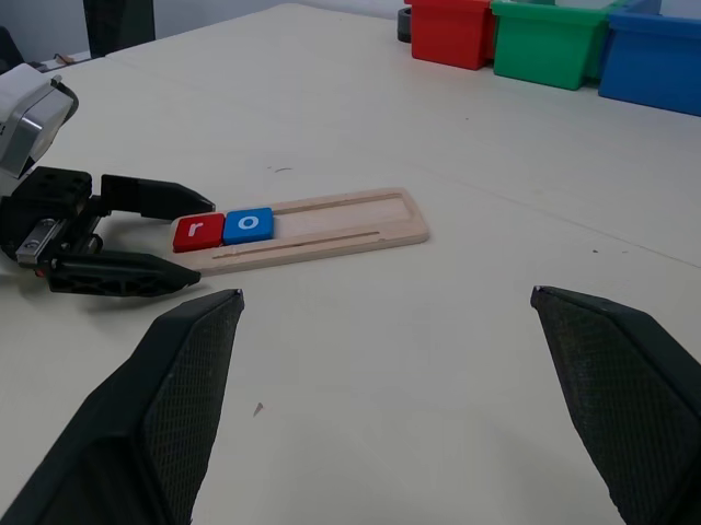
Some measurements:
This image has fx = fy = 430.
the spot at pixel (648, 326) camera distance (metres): 0.07
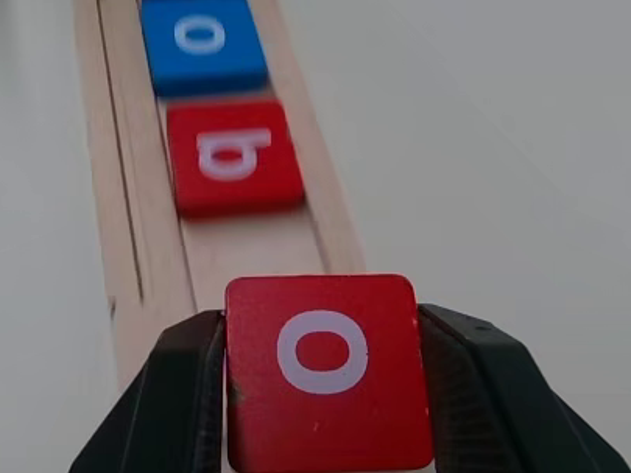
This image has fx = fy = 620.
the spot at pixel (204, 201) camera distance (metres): 0.15
